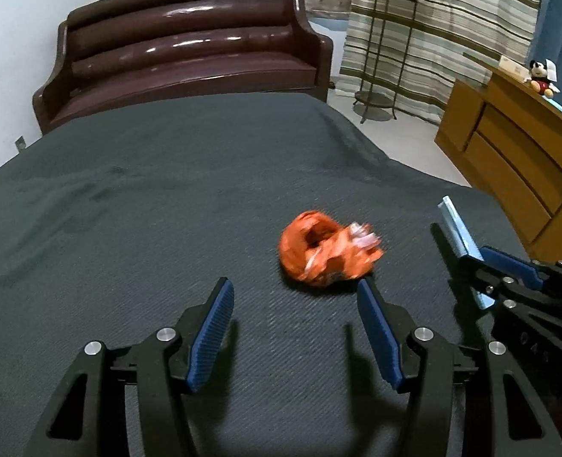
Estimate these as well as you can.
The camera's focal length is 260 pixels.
Question: dist the spot at (348, 154) to the spot at (473, 118)?
A. 88.0 cm
B. 191.7 cm
C. 59.6 cm
D. 129.8 cm
Answer: D

Question: Could you work out the distance between the spot at (251, 39) and the spot at (494, 294)?
A. 93.9 cm
B. 194.5 cm
Answer: B

Question: What depth does the camera see the spot at (295, 107) at?
A. 37.1 cm
B. 68.4 cm
C. 20.2 cm
D. 10.9 cm
Answer: A

Question: How far is the spot at (393, 119) from the spot at (350, 439)?
A. 196.2 cm
B. 118.0 cm
Answer: A

Question: From the viewpoint of this shot, is the spot at (494, 294) under 4 cm away?
A. No
B. Yes
Answer: A

Question: Which sits in front relative to the camera, the spot at (251, 39) or the spot at (473, 118)?
A. the spot at (473, 118)
B. the spot at (251, 39)
Answer: A

